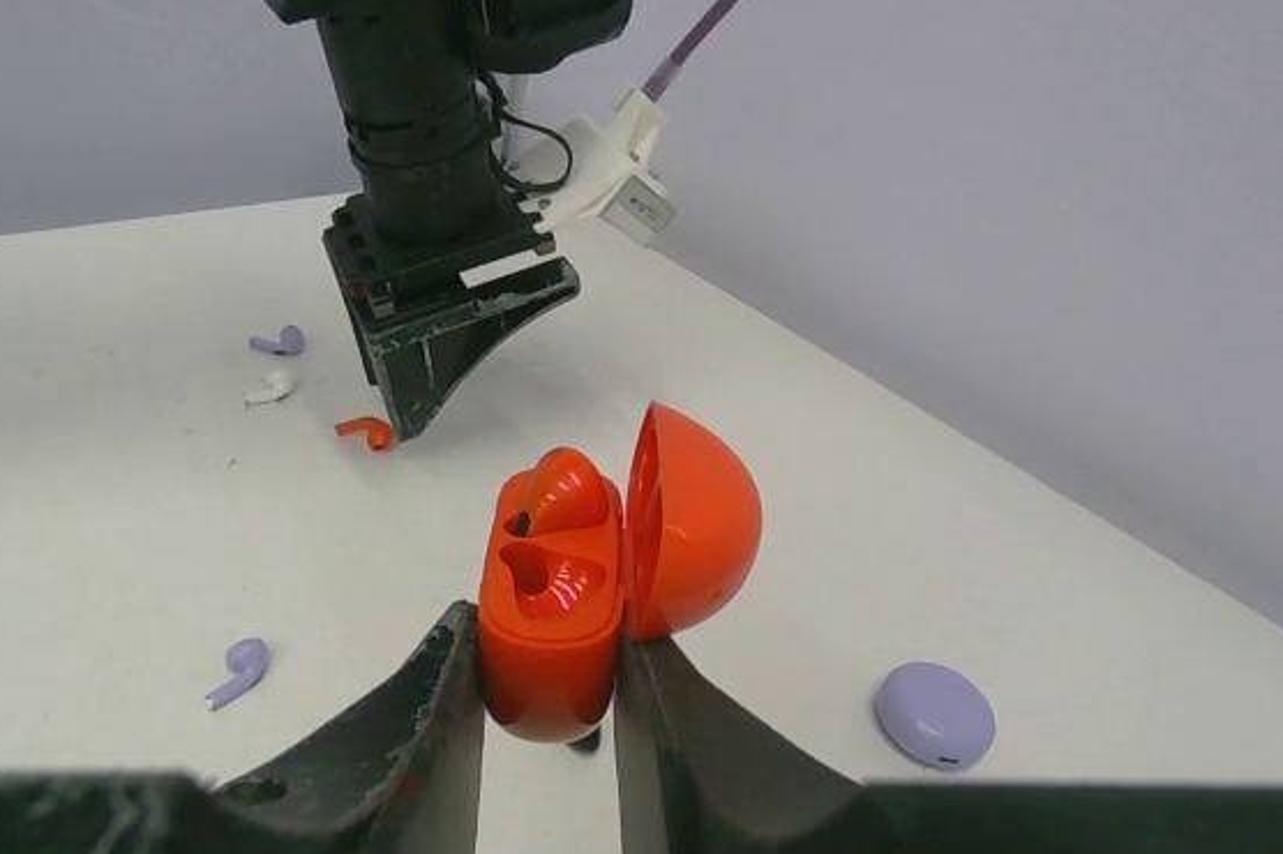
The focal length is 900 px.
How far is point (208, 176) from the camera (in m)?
0.746
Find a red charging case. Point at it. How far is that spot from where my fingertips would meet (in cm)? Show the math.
Where the fingertips would meet: at (550, 623), depth ≈ 14.9 cm
Red charging case: at (568, 566), depth ≈ 13.0 cm
Forward = object depth - fingertip depth = 13.0 - 14.9 = -1.9 cm
Right of the fingertips ≈ 0.3 cm
Down from the fingertips ≈ -1.0 cm
Distance = √(forward² + right² + down²) = √((-1.9)² + 0.3² + (-1.0)²) = 2.2 cm
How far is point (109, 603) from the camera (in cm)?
36.7
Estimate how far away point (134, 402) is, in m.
0.473
